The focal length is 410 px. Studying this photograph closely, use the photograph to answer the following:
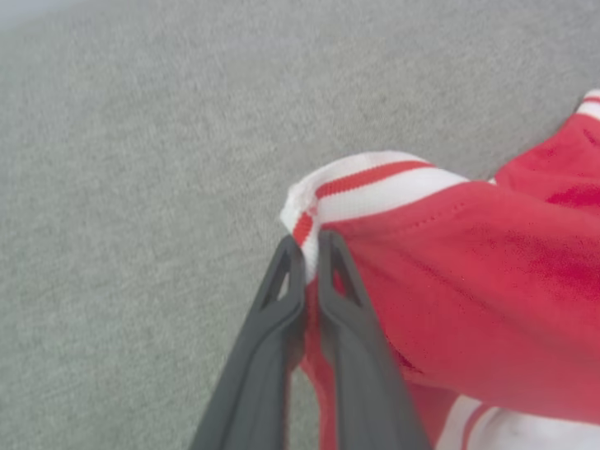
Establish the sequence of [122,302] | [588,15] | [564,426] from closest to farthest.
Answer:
[564,426] < [122,302] < [588,15]

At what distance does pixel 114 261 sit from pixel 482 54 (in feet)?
0.667

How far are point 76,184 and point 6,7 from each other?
319 mm

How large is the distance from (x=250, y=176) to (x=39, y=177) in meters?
0.102

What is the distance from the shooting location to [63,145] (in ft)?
0.668

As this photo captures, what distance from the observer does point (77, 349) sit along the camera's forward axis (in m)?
0.165

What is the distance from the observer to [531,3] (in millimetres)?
210

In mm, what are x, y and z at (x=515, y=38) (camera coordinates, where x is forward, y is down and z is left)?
(201, -99, -114)

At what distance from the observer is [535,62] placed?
0.637 feet

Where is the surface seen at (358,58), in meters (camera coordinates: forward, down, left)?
(0.205, -0.087, -0.030)

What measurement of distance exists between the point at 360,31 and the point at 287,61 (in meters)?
0.044

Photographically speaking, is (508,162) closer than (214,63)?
Yes

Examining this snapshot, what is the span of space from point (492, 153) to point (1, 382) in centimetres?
22.7

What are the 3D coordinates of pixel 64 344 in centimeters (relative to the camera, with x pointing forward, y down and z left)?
(16.6, 4.8, 9.4)

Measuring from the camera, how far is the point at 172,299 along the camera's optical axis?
0.551 feet

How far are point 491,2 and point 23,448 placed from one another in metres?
0.302

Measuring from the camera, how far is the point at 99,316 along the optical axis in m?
0.169

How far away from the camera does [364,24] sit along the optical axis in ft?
0.703

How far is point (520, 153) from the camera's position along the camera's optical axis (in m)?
0.176

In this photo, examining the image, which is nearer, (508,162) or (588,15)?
(508,162)

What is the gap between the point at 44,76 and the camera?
227 millimetres

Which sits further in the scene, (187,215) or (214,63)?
(214,63)

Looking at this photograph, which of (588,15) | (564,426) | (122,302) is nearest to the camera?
(564,426)
